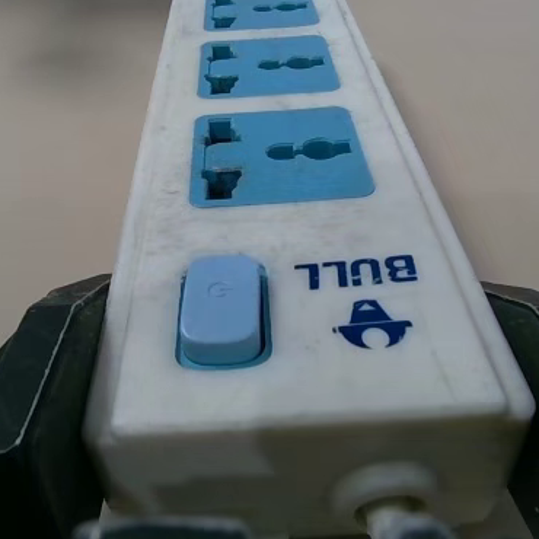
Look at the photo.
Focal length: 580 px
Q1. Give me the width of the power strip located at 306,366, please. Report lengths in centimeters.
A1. 5.3cm

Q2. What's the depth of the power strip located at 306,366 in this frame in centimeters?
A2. 7.0cm

